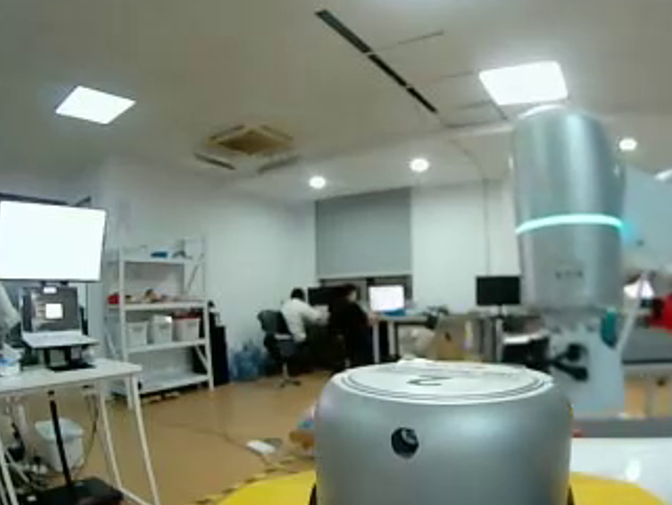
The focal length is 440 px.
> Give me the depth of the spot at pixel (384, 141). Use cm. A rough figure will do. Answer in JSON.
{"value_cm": 443}
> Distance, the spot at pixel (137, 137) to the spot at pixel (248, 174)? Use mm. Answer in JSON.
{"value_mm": 1585}
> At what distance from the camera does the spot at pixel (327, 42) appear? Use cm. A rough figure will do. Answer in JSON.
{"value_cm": 271}
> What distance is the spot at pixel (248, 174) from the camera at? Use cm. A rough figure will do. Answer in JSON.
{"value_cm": 531}
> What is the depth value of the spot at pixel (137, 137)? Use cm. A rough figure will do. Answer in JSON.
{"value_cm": 407}
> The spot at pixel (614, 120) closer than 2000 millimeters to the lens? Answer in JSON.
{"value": false}
